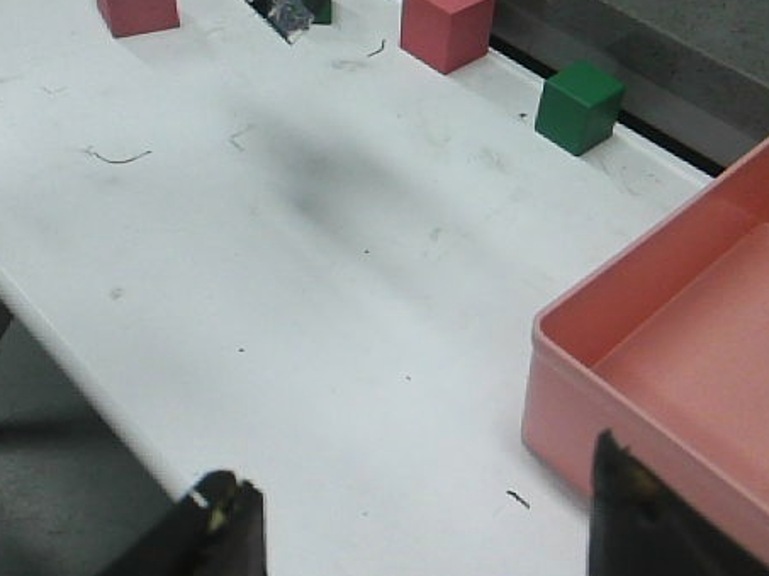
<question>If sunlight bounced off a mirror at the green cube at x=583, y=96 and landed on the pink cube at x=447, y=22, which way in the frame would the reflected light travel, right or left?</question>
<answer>Left</answer>
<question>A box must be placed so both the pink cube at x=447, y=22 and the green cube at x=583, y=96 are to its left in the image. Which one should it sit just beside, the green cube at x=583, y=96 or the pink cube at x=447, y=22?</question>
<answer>The green cube</answer>
